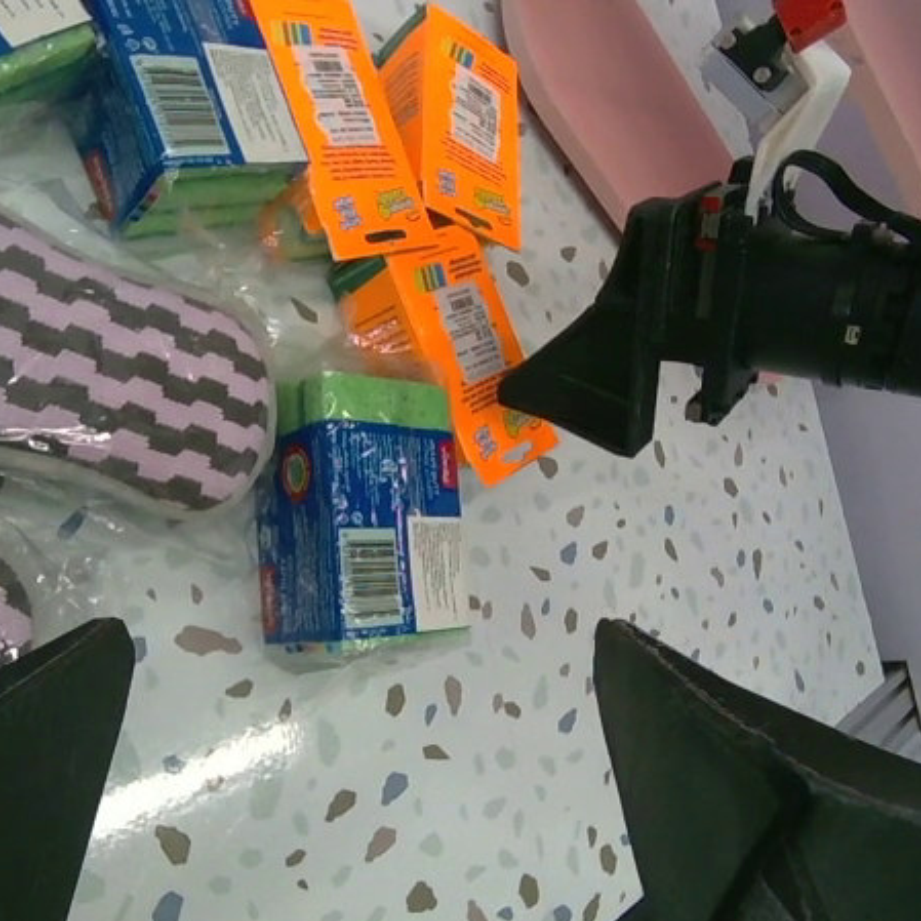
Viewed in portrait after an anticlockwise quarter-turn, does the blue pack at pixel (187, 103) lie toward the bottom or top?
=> Bottom.
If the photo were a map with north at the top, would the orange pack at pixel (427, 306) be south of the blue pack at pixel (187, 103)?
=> Yes.
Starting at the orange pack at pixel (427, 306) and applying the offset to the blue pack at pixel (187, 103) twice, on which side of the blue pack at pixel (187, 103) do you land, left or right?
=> Left.
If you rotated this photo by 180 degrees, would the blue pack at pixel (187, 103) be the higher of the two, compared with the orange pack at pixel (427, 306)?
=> No.
